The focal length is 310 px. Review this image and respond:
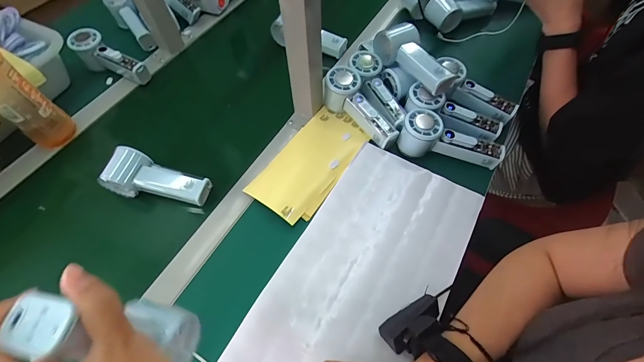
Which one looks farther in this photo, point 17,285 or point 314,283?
point 17,285

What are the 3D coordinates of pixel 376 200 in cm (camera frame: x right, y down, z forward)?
(7.8, 2.9, 44.9)

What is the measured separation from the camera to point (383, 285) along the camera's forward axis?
385 mm

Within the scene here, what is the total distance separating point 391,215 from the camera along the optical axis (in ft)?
1.440

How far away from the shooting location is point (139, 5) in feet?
1.837

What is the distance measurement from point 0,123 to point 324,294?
530 millimetres

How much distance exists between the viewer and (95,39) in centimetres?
57.7

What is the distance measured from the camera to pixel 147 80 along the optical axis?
1.949 feet

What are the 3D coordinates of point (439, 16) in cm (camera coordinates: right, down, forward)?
(25.7, -36.1, 67.9)

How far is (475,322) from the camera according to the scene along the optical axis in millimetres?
339

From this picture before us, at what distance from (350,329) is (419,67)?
392mm

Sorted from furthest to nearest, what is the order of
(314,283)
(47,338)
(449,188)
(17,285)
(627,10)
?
(17,285)
(627,10)
(449,188)
(314,283)
(47,338)

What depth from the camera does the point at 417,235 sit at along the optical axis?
0.421 metres

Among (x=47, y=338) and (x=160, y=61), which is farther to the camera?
(x=160, y=61)

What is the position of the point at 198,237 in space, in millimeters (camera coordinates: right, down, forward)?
(-181, 84, 457)

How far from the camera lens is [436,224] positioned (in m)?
0.430

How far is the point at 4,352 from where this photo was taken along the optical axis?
0.167 m

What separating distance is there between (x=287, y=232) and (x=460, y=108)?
0.340 meters

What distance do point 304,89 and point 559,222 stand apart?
710mm

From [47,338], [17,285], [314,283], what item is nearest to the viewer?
[47,338]

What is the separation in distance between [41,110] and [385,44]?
0.548 metres

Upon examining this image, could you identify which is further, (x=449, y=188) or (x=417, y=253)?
(x=449, y=188)

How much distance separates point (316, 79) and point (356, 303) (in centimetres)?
33.9
